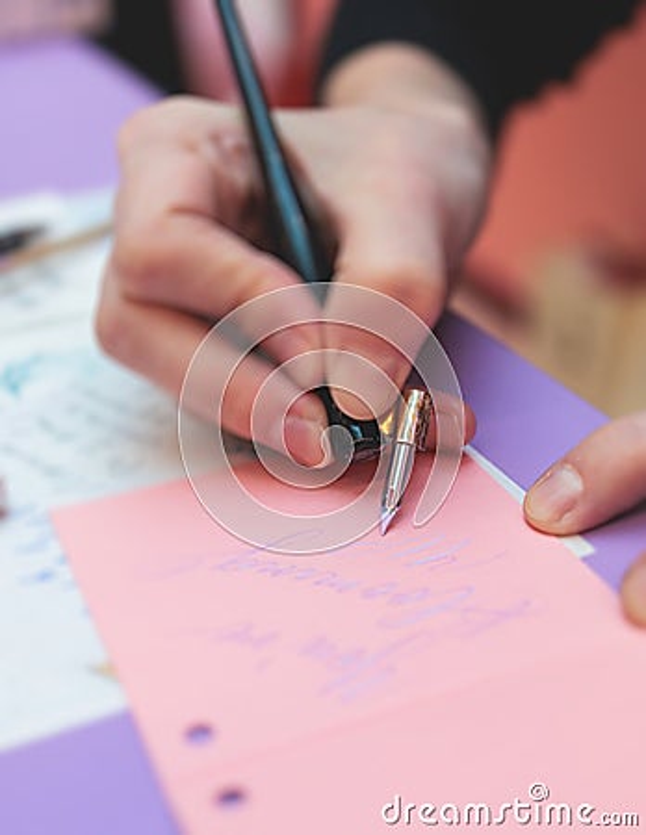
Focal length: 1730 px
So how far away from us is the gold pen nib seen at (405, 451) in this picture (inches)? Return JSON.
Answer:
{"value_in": 13.7}
